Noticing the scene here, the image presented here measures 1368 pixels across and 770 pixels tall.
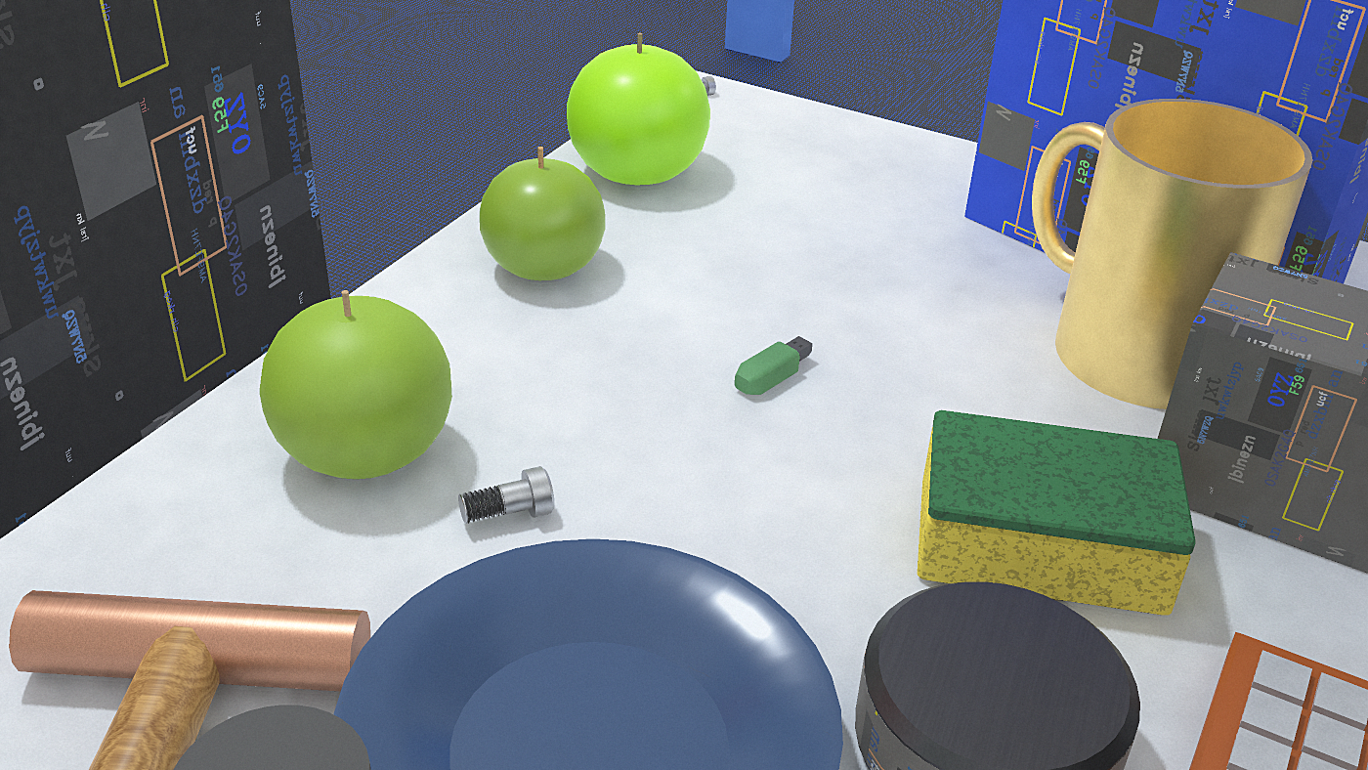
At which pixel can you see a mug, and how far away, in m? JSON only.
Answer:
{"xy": [1162, 231], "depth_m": 0.554}

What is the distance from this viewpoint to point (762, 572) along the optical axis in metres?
0.51

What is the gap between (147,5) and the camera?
91.3 centimetres

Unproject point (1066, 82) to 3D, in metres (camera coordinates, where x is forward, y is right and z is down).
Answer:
(0.654, 0.182, -0.144)

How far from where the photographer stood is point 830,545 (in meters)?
0.52

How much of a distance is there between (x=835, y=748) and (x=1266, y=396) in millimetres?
215

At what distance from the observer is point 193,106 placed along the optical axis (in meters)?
0.98

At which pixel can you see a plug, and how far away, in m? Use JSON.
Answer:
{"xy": [771, 365], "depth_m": 0.594}

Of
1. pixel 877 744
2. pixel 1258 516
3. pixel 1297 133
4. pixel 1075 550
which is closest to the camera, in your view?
pixel 877 744

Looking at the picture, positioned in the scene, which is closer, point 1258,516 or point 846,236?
point 1258,516

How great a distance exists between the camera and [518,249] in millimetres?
634

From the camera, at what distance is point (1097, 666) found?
430mm

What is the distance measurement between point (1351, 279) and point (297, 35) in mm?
2866

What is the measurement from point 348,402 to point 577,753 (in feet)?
0.51

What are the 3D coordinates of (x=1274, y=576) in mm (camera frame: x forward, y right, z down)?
(516, 221, 72)

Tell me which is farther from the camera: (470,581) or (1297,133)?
(1297,133)

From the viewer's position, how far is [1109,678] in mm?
426

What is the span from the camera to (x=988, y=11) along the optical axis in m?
3.45

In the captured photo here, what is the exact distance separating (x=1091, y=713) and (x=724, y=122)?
0.48 meters
